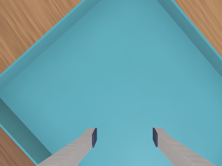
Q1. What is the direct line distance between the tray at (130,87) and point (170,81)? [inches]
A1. 2.3 in

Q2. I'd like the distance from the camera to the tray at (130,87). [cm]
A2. 22.9 cm

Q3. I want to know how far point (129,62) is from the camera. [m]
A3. 0.225 m

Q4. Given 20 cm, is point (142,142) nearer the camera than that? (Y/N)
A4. N

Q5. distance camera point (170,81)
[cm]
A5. 22.3 cm

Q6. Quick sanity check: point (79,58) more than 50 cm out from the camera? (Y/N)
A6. N

